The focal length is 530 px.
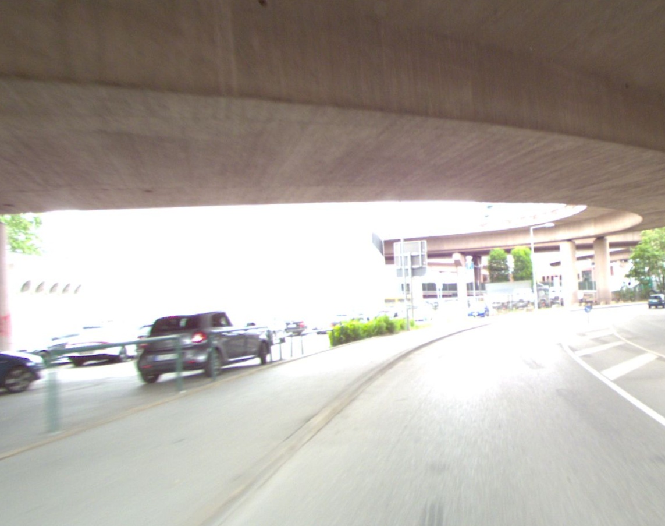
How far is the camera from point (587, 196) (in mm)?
22026

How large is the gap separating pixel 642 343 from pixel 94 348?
68.2 feet

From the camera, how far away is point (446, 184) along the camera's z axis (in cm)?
1768

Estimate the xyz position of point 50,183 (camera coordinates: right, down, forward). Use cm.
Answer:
(-617, -178, 1493)

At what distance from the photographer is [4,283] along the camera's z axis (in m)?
17.0

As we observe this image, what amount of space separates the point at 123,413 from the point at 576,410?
724 centimetres

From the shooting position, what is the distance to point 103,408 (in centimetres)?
1053

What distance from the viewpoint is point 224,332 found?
13.4 metres

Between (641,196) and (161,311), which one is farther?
(161,311)

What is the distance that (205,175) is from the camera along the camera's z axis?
49.0 ft

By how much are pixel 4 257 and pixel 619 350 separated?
56.3ft

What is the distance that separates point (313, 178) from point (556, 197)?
11.6 meters

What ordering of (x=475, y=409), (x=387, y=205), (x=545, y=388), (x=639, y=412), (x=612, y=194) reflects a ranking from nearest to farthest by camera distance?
1. (x=639, y=412)
2. (x=475, y=409)
3. (x=545, y=388)
4. (x=387, y=205)
5. (x=612, y=194)

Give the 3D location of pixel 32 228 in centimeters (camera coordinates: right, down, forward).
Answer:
(-2601, -286, 5905)

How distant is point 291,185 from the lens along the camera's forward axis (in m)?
16.4

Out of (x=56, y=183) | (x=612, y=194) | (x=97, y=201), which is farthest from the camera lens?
(x=612, y=194)

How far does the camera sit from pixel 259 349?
14.6m

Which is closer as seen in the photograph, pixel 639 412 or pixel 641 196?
pixel 639 412

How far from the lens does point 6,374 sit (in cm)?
1441

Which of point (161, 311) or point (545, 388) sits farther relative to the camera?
point (161, 311)

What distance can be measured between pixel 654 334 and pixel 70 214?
20322mm

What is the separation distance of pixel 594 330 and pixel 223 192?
17.1 m

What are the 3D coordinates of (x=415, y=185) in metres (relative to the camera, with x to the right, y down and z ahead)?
(2.87, -2.54, 17.47)
